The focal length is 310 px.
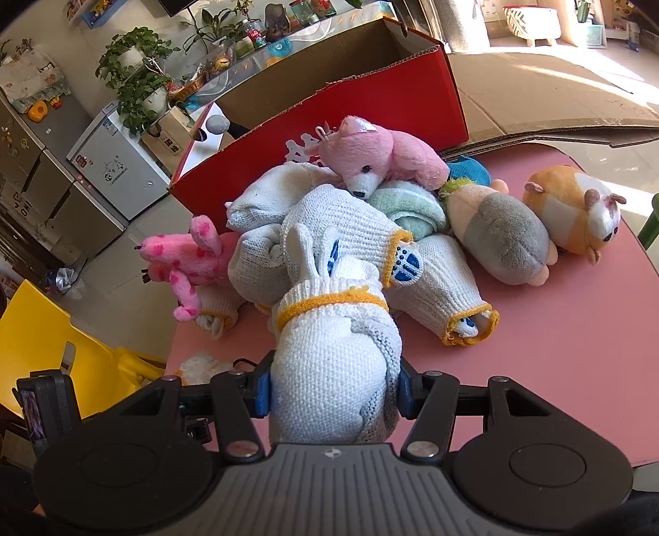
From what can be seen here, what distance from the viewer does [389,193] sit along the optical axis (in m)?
0.22

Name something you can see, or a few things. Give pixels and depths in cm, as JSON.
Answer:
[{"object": "orange hamster plush", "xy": [577, 210], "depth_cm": 17.4}, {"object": "red box", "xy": [398, 92], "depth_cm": 22.5}]

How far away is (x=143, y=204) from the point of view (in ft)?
5.57

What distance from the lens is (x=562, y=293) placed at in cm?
20.1

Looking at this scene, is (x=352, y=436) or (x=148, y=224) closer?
(x=352, y=436)

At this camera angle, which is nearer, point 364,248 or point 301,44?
point 364,248

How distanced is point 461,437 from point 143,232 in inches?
73.52

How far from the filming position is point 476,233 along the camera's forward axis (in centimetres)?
20.6

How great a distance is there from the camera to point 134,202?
167.6cm

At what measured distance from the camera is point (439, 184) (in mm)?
223

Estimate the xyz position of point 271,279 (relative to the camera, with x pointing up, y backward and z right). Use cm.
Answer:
(0.5, -23.5, -4.7)

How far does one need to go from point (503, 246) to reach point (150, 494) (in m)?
0.21

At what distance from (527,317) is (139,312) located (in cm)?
126.7

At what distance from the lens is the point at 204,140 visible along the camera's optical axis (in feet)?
1.16

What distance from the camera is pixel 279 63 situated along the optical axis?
1.225 ft

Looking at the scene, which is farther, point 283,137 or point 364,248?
point 283,137

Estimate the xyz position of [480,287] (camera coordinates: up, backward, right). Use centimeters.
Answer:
(-0.1, -23.8, 12.4)

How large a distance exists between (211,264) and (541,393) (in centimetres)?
29.9
